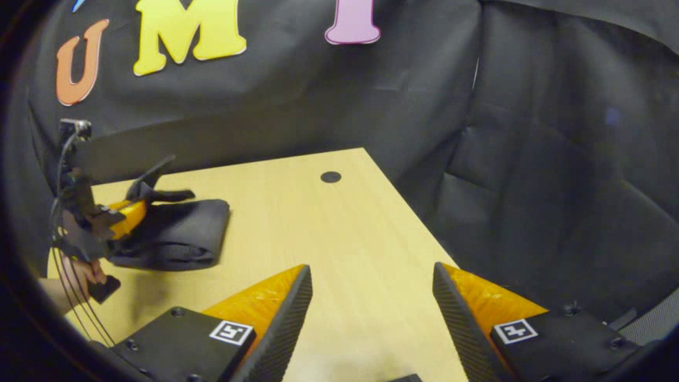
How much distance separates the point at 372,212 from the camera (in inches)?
22.05

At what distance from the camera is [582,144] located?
0.486 meters

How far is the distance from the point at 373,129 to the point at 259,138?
1.266 feet

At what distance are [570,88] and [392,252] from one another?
0.769 metres

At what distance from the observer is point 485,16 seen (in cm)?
57.0

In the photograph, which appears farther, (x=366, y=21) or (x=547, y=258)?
(x=547, y=258)

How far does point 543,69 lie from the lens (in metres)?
0.504

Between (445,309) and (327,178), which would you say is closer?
(445,309)

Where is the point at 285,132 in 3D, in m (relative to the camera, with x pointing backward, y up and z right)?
(-0.755, 0.203, -0.174)

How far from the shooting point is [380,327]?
325 millimetres

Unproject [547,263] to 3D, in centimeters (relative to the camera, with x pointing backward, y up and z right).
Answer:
(-72.7, -37.9, 84.0)

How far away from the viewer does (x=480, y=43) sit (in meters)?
0.651

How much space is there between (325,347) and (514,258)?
3.240 feet

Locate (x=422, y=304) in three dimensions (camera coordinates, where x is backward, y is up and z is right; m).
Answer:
(-0.353, -0.214, 0.127)

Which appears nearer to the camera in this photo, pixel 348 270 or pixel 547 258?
pixel 348 270

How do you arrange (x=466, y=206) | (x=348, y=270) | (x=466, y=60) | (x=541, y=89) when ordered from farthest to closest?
(x=466, y=206)
(x=466, y=60)
(x=541, y=89)
(x=348, y=270)

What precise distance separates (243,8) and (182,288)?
751 mm

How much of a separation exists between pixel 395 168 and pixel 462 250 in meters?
0.616

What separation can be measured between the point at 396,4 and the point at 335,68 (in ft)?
1.037

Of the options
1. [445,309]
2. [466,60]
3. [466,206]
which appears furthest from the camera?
[466,206]

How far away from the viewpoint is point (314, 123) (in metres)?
0.764

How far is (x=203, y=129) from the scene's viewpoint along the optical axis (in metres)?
0.654

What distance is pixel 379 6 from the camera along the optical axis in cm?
54.2
